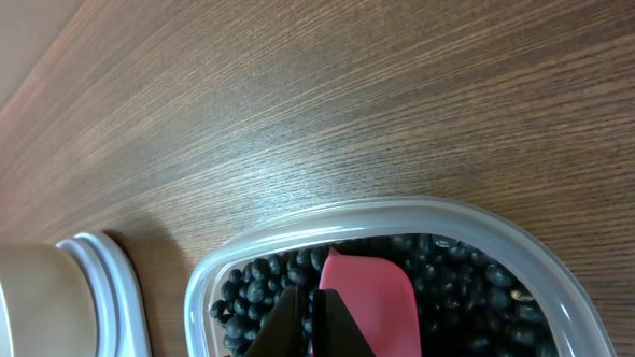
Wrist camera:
Operator: Identify the one closer to the camera: point x=509, y=311 or point x=92, y=48.
Robot: point x=509, y=311
Operator: Identify the one closer to the camera: point x=464, y=166 or point x=494, y=228.
Robot: point x=494, y=228
Operator: Identify the one closer to the camera: point x=562, y=123 or point x=525, y=339.
Robot: point x=525, y=339
